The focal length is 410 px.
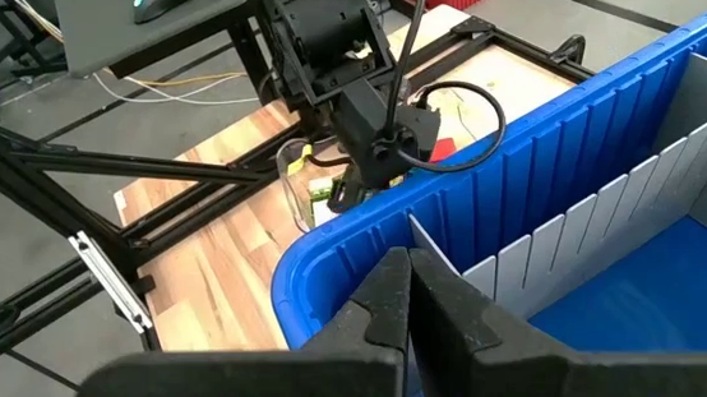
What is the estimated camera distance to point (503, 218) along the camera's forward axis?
0.39 meters

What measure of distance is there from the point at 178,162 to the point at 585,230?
49.7cm

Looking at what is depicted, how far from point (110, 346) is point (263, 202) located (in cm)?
114.3

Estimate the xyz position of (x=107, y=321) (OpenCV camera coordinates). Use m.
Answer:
(-0.865, 0.432, 1.487)

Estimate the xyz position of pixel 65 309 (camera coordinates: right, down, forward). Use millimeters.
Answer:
(-406, 157, 597)

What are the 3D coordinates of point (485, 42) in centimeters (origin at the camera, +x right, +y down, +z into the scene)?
(24.5, -28.8, 74.7)

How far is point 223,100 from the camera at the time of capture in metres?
2.21

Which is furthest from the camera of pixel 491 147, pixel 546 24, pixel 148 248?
pixel 546 24

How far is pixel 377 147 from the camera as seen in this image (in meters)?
0.32

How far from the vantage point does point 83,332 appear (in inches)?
58.23

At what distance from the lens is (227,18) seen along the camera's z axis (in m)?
0.82

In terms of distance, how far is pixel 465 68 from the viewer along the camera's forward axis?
28.80 inches

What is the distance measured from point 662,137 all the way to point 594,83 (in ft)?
0.50

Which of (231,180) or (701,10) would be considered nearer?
(231,180)

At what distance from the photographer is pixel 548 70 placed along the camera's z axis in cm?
67.6

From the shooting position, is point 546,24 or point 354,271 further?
point 546,24

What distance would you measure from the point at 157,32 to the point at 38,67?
2614mm

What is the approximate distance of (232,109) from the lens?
2.15 m

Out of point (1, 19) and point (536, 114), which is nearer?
point (536, 114)

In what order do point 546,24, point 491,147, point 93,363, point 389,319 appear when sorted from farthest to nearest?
point 546,24
point 93,363
point 491,147
point 389,319

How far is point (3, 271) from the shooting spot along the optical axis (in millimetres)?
1763

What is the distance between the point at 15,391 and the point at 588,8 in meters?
2.86

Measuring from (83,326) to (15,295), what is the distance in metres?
1.05
